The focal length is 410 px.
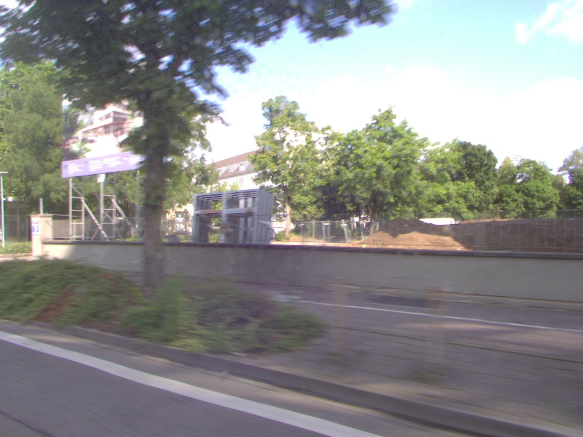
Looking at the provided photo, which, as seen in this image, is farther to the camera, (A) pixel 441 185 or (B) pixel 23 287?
(A) pixel 441 185

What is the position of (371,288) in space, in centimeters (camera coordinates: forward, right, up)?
(890, 176, -148)

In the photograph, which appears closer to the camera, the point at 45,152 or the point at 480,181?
the point at 45,152

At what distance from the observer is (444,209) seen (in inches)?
2477

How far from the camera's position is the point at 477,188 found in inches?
2559

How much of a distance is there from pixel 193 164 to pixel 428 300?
27.6 meters

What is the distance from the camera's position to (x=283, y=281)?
10.1 metres

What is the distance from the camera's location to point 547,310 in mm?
7229

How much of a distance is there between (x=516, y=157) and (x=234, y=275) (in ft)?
268

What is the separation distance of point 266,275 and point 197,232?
470 centimetres

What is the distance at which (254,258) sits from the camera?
10552mm

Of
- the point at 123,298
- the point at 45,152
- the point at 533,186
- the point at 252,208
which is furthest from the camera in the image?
the point at 533,186

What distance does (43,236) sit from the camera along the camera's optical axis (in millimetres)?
16318

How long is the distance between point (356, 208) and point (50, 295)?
4515cm

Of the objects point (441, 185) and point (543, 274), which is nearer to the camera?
point (543, 274)

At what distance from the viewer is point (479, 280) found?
7.78m

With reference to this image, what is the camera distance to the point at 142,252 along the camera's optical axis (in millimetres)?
7136

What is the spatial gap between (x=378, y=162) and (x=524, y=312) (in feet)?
89.3

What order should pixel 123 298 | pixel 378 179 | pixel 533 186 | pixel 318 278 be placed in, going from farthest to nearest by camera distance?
pixel 533 186
pixel 378 179
pixel 318 278
pixel 123 298

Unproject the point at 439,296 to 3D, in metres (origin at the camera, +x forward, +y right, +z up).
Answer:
(8.17, 2.98, -1.50)

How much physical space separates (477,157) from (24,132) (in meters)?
60.2

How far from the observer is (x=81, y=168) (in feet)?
51.3

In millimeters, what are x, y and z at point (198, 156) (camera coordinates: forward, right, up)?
(34517, -7921, 5069)
